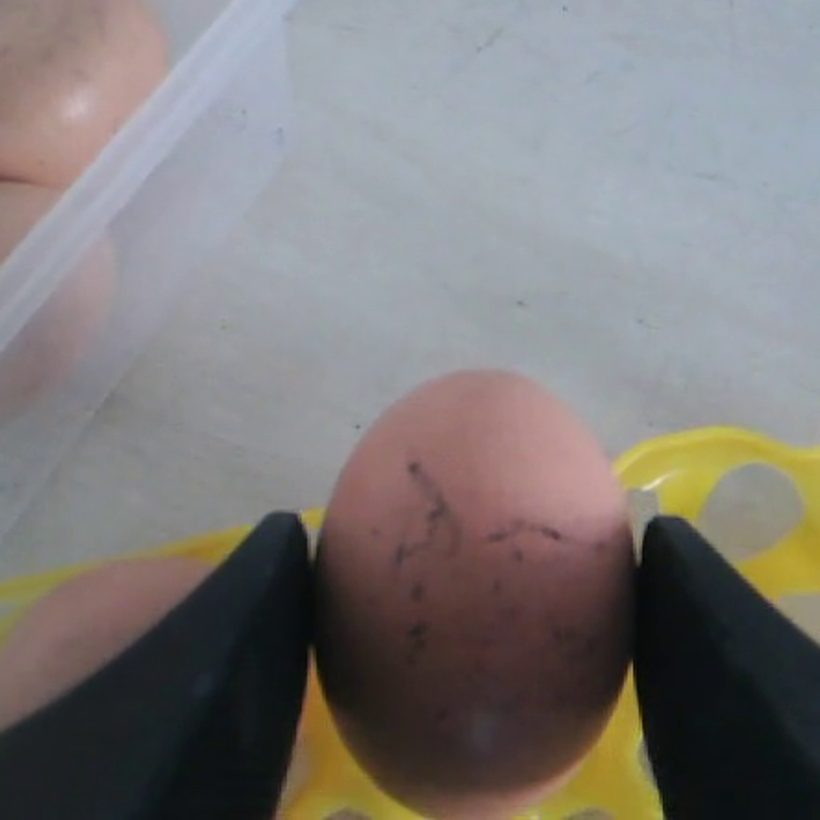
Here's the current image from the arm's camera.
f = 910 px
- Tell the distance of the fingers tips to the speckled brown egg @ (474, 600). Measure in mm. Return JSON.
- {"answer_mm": 22}
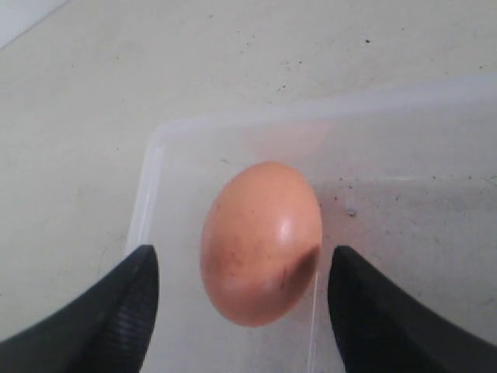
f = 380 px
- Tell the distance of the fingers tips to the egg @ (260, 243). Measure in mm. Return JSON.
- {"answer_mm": 10}
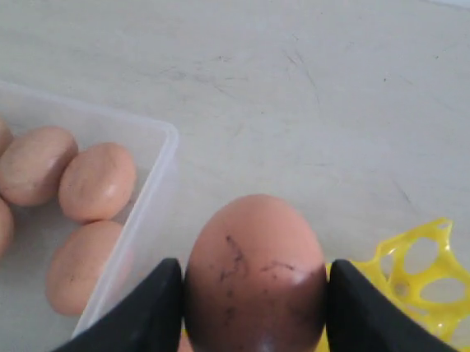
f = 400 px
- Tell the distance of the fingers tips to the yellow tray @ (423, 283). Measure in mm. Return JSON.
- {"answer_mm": 174}
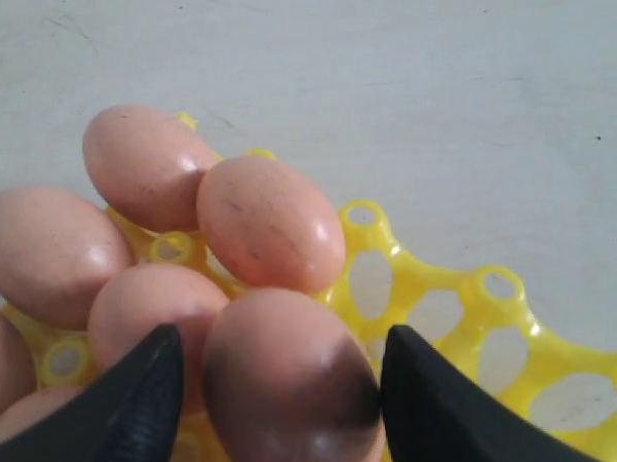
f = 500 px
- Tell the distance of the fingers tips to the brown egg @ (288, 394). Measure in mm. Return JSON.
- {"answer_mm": 14}
